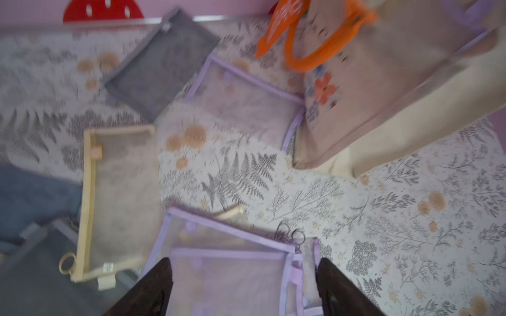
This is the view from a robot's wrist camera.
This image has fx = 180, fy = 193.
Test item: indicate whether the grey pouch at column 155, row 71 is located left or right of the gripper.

Left.

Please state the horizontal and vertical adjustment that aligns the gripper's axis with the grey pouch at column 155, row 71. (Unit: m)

0.189 m to the left / 0.082 m up.

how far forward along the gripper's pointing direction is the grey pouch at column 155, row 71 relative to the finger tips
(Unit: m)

Approximately 0.345 m.

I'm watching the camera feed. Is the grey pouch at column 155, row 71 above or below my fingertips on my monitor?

Above.

